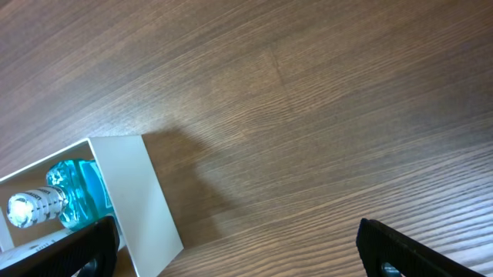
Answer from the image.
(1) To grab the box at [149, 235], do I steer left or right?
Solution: Left, judging by the image.
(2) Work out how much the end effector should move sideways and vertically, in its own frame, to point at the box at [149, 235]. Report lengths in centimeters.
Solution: Move the gripper 12.0cm left and 17.3cm down.
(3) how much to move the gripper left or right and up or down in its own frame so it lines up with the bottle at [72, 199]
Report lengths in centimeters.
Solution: Move 17.6cm left and 9.2cm down.
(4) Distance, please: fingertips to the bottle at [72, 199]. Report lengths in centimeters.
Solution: Distance is 23.8cm.
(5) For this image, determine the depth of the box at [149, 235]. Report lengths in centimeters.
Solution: 31.4cm from the camera.
